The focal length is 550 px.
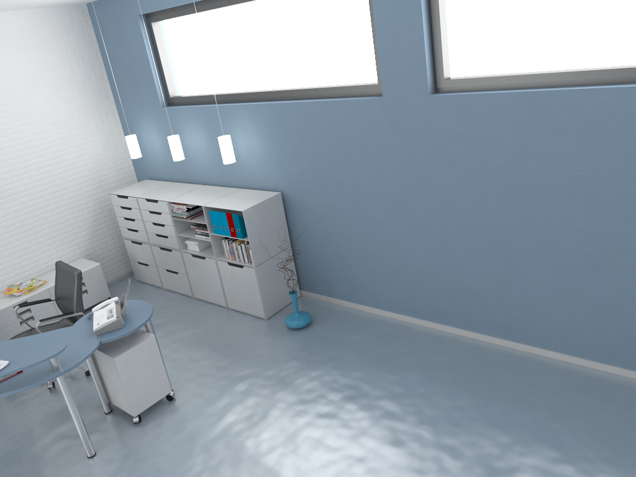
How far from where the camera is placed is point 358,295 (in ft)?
17.3

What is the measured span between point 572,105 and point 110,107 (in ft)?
17.1

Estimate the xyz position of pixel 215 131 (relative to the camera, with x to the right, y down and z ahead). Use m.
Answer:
(-1.05, -1.10, 5.66)

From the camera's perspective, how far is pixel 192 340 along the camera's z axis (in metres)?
5.27

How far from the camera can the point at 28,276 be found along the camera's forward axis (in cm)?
610

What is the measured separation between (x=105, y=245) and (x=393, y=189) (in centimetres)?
396

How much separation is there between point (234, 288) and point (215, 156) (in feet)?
4.65

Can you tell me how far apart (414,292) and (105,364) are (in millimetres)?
2582

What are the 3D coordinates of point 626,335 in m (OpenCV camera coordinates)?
(2.11, 0.66, 3.76)

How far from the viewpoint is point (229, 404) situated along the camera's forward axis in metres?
4.28

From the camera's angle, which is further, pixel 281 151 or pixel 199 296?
pixel 199 296

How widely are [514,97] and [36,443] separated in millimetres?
4287

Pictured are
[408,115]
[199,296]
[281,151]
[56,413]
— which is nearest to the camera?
[408,115]

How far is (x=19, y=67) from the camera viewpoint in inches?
227

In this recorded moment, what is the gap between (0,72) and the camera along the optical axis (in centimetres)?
564

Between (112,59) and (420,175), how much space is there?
4051mm

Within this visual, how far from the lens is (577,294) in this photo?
12.7 ft

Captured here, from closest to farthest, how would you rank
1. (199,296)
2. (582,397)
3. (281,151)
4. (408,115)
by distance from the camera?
(582,397) → (408,115) → (281,151) → (199,296)

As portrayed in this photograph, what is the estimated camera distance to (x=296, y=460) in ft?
11.9

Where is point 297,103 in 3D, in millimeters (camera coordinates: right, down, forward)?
(-182, -1183, 4823)

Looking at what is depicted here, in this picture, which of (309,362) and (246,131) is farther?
(246,131)

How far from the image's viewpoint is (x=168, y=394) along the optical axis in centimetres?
442

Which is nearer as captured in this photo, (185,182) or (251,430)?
(251,430)
